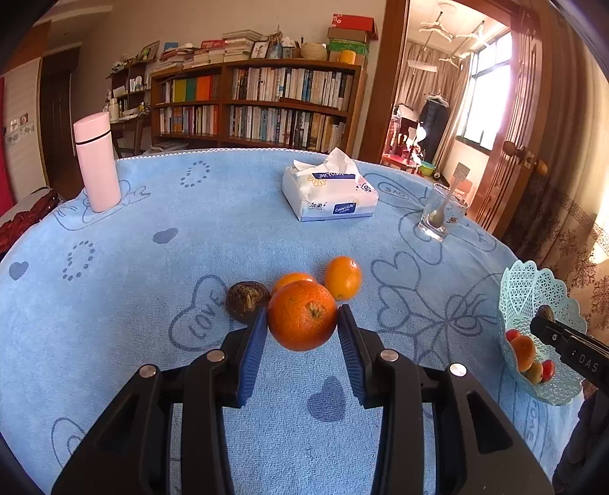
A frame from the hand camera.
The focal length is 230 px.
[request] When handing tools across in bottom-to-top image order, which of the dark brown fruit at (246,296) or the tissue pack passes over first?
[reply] the dark brown fruit
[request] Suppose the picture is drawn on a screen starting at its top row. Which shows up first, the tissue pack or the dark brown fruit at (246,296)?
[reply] the tissue pack
